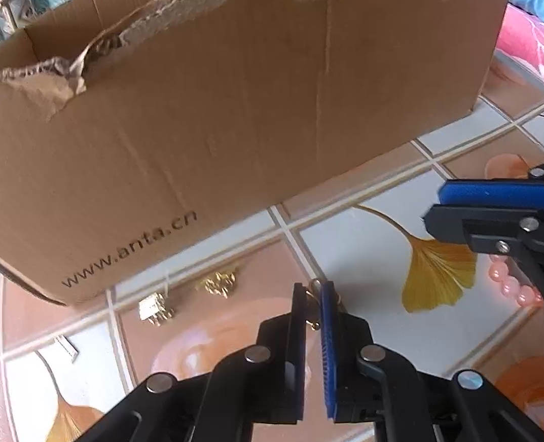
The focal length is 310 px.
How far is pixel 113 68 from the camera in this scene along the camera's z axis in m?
0.074

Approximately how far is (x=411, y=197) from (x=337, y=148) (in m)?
0.050

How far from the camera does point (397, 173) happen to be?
16.8 cm

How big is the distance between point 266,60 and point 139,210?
7.7 centimetres

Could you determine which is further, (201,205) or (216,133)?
(201,205)

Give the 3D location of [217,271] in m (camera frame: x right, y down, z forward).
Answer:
(-0.027, 0.024, 0.148)

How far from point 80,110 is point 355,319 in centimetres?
11.0

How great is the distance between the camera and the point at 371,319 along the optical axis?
0.411 ft

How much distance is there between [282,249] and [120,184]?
8.1 cm

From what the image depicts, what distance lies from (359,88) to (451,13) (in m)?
0.066

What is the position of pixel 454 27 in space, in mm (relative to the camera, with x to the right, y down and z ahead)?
(90, -101, 116)

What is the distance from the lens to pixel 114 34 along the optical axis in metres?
0.067

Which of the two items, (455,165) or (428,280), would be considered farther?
(455,165)

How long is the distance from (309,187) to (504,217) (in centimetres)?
10.1

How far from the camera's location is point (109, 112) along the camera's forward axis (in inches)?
3.30

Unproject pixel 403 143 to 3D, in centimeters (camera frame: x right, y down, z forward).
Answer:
(8.1, -4.9, 17.8)

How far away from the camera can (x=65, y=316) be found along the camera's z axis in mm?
142

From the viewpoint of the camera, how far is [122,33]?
6.7 centimetres

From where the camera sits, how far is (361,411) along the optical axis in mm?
67

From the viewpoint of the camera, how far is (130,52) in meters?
0.073

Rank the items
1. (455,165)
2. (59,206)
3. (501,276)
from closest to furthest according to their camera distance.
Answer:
(59,206) → (501,276) → (455,165)

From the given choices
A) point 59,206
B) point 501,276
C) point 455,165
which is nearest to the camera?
point 59,206
